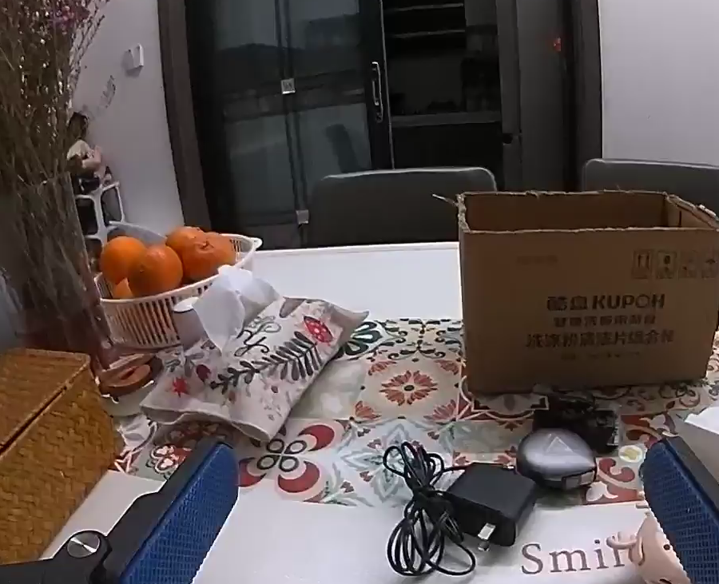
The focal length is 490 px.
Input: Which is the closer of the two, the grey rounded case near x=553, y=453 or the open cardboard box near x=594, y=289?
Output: The grey rounded case.
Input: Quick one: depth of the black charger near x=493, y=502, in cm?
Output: 26.9 centimetres.
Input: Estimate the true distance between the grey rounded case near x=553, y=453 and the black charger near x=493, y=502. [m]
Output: 0.063 metres.
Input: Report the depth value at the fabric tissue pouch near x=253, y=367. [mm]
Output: 407 millimetres.
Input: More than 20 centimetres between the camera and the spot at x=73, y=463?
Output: Yes.
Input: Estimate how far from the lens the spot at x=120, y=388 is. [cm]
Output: 45.8 centimetres.
